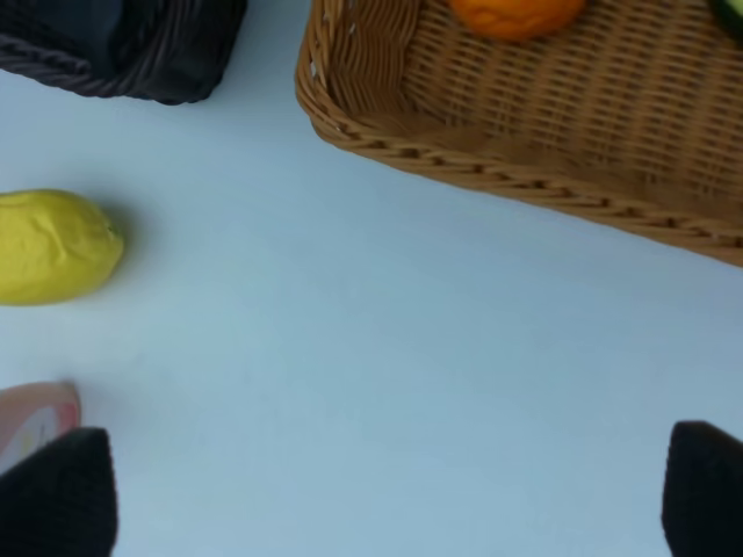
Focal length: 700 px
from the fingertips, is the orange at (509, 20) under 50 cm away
Yep
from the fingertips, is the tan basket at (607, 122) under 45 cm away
Yep
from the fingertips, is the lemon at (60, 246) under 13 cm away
Nope
